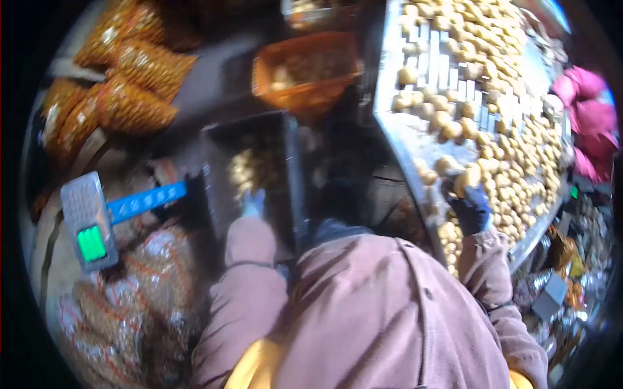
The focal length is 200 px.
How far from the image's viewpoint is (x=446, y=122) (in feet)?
1.214

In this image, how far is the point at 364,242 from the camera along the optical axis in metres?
0.330

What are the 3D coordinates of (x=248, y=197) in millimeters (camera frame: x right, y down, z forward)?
(-229, -7, 585)

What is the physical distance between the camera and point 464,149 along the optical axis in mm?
388

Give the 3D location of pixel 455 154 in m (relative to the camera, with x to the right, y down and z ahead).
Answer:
(0.321, -0.109, 0.395)

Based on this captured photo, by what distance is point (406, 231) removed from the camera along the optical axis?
1226mm

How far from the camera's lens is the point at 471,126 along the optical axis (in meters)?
0.368

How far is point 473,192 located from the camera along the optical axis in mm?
276

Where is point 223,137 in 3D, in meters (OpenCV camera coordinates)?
(-0.557, -0.346, 0.984)

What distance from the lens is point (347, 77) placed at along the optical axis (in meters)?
0.511

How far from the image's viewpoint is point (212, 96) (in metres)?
0.907

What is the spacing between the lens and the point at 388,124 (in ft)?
1.283
